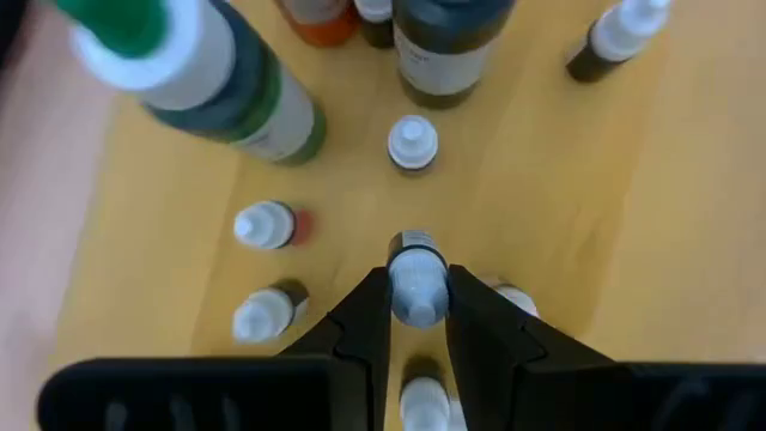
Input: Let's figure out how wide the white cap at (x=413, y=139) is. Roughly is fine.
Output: 16 millimetres.
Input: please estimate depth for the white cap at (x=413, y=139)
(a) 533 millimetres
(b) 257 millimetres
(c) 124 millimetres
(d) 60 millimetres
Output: (c)
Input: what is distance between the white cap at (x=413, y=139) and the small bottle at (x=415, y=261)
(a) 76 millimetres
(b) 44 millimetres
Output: (b)
